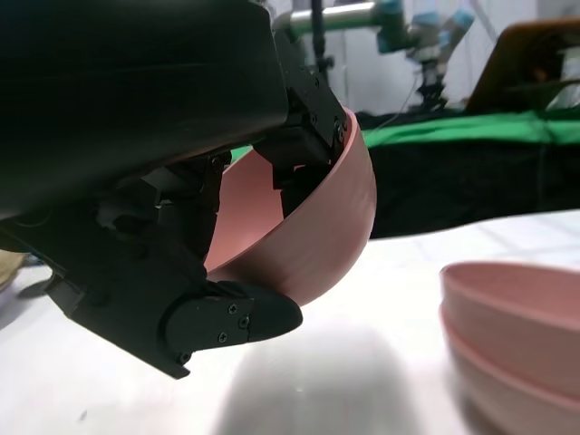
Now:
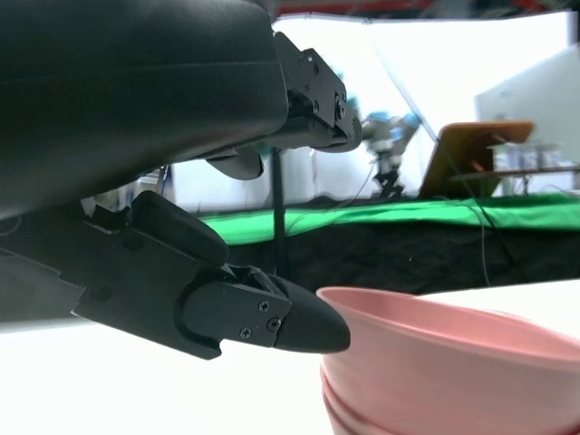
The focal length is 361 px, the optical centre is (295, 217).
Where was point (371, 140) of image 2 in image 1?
[413, 49]
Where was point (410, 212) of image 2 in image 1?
[463, 130]
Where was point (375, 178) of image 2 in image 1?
[419, 91]
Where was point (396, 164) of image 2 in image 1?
[441, 74]
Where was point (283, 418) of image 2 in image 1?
[381, 346]
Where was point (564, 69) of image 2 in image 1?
out of view
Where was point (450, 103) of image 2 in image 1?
out of view
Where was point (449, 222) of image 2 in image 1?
[507, 140]
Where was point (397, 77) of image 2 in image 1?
out of view
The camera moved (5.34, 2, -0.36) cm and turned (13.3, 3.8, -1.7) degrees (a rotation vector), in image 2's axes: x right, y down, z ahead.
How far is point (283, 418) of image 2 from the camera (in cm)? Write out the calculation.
Match in image 1: (381, 346)
Lens distortion: small
Without the rotation = (381, 346) rotated by (-13.3, -3.8, 1.7) degrees = (359, 451)
Disparity in x = 359 - 283 = 76 px
Pixels from centre = 359 - 295 = 64 px
Depth = (focal length * move right - pixels from centre * move ahead) / disparity = (361 * 5.34 - 64 * (-0.36)) / 76 = (1927.74 - (-23.04)) / 76 = 1950.78 / 76 = 25.7 cm
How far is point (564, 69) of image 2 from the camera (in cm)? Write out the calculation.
Match in image 1: out of view, so can't triangulate
Estimated depth: about 119.4 cm
